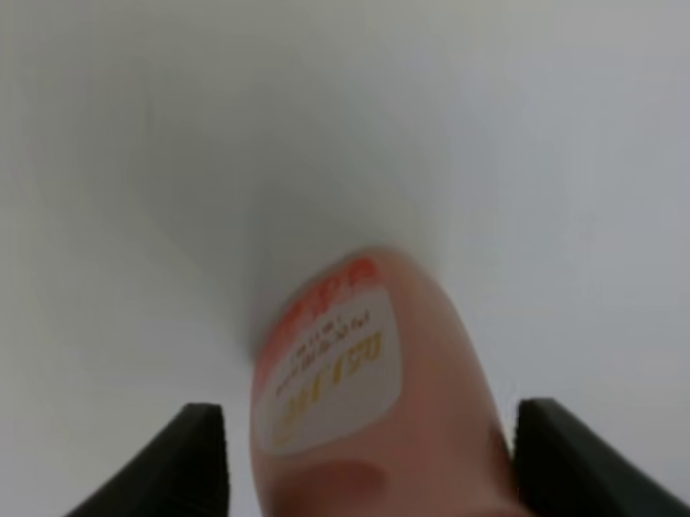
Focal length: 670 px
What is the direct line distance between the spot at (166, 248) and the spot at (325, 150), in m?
0.042 m
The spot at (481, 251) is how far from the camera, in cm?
15.6 cm
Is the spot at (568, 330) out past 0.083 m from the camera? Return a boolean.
True
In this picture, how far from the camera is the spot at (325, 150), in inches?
5.6 in
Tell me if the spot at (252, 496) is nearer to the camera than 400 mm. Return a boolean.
True
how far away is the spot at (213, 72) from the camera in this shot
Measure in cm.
13.4 cm
